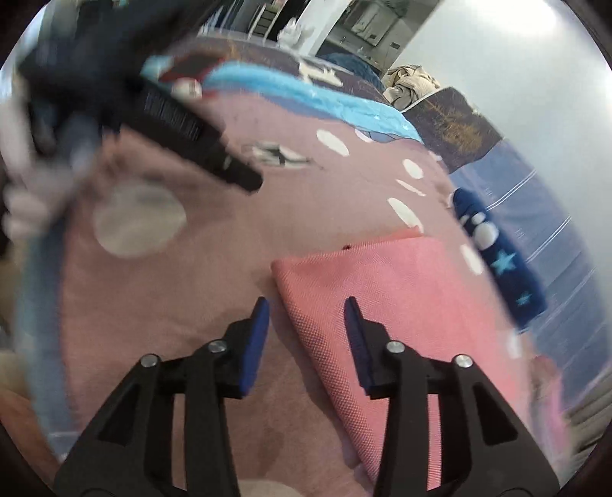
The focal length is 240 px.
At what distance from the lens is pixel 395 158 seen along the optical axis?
57.1 centimetres

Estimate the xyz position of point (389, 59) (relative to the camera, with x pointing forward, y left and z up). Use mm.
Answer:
(2450, -1173, 2616)

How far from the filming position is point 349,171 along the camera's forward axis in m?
0.330

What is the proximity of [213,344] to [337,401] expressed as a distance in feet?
0.260

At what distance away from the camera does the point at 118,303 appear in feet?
0.304

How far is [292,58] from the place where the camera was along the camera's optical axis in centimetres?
57.6

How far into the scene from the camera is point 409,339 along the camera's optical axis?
6.04 inches

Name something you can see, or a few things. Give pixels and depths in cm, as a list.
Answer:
- pink cloth [402, 298]: 17.3 cm

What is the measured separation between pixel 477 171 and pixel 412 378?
1.210 meters

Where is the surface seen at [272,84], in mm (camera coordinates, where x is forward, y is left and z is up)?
(389, 70, 315)

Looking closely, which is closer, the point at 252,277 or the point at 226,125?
the point at 252,277

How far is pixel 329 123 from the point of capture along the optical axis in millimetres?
462

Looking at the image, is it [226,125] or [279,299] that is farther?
[226,125]

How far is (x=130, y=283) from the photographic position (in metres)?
0.103

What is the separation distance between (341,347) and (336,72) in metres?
0.887

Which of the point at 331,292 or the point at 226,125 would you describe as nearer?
the point at 331,292

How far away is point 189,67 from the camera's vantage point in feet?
0.950

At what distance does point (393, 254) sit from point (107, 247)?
21.3 cm
